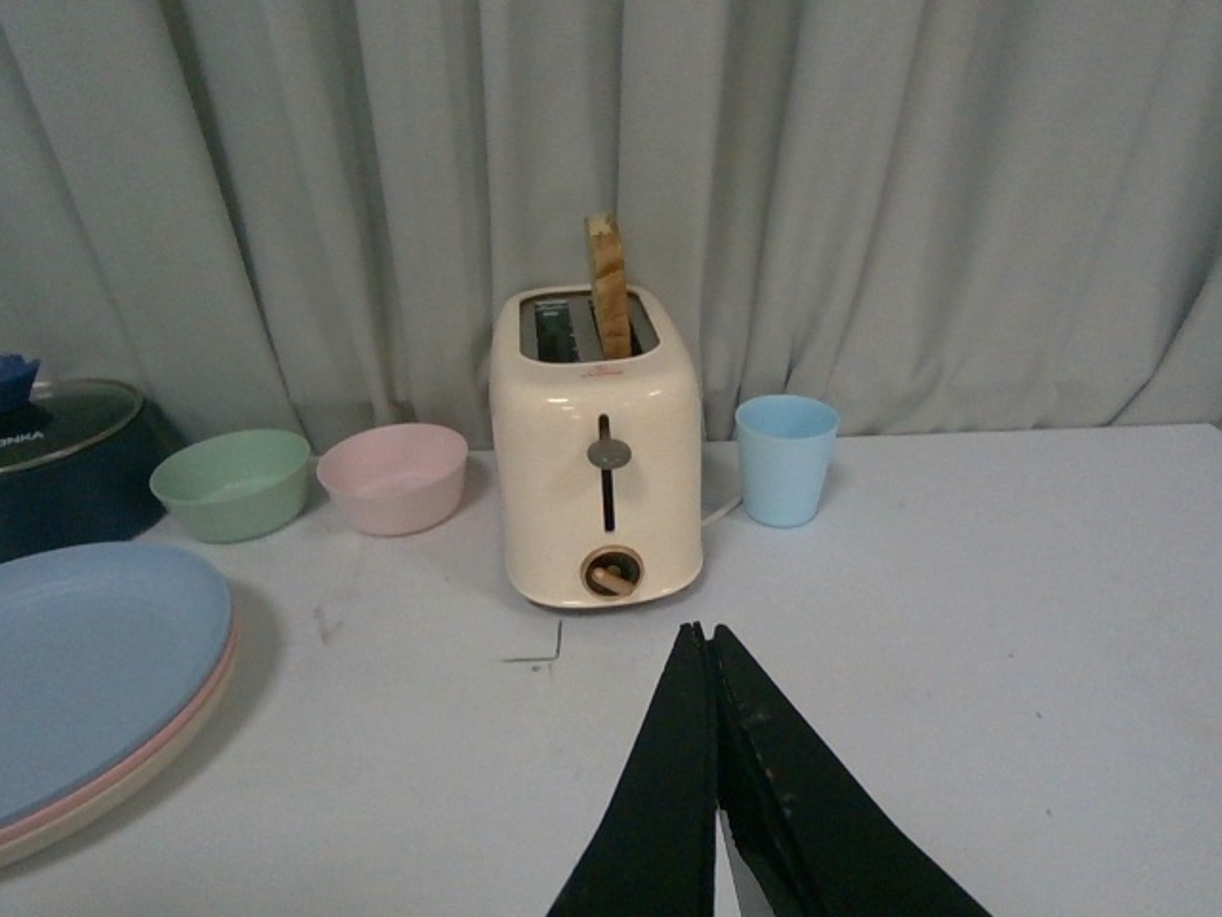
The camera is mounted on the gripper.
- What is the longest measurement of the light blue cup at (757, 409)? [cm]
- 10.6 cm
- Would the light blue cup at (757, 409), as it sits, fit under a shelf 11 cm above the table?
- Yes
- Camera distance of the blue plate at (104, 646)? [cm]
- 47.6 cm
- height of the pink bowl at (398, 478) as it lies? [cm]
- 4.3 cm
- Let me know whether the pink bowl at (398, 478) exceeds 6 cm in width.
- Yes
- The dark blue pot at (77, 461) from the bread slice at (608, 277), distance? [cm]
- 40.6 cm
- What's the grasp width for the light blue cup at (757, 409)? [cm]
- 6.7 cm
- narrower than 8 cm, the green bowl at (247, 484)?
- No
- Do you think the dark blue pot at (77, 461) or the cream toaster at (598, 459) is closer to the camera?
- The cream toaster
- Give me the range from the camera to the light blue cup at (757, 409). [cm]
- 60.2 cm
